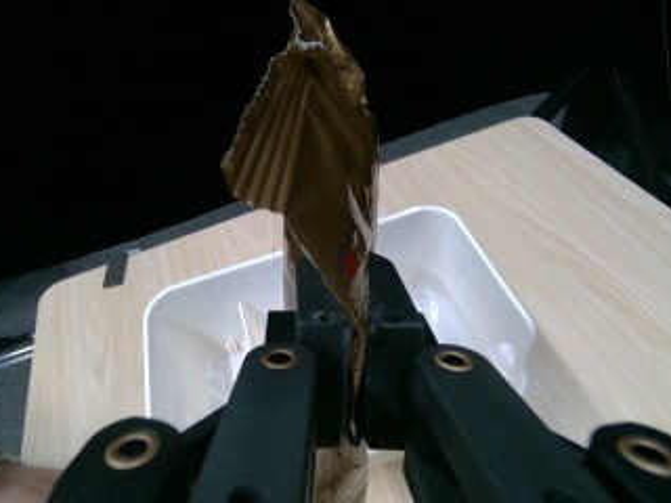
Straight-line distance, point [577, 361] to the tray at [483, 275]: 4.3 inches.
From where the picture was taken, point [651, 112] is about 50.3 inches away.
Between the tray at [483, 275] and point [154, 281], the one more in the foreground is the tray at [483, 275].
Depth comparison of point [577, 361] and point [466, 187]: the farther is point [466, 187].
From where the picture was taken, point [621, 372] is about 13.6 inches away.
